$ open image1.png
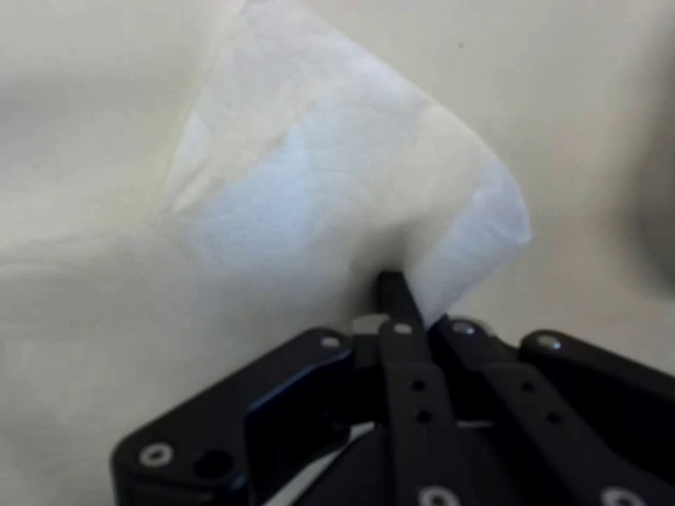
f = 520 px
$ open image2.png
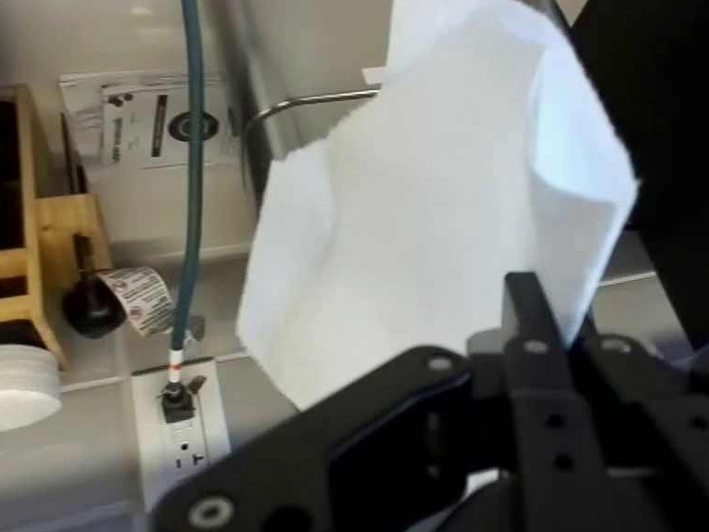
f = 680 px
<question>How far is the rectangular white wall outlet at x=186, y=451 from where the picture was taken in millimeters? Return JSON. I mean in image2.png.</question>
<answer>{"value_mm": 577}</answer>
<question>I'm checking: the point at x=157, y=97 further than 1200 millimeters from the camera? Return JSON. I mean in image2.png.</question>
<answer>{"value": false}</answer>
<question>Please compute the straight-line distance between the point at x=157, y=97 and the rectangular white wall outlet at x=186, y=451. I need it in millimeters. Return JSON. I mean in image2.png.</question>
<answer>{"value_mm": 300}</answer>
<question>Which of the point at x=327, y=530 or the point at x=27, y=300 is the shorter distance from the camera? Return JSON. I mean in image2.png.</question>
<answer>{"value": "point at x=327, y=530"}</answer>
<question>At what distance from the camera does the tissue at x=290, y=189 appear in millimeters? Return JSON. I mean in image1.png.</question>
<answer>{"value_mm": 148}</answer>
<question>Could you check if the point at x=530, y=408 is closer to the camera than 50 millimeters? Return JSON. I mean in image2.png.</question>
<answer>{"value": false}</answer>
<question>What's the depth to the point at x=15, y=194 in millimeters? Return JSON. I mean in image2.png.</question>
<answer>{"value_mm": 520}</answer>
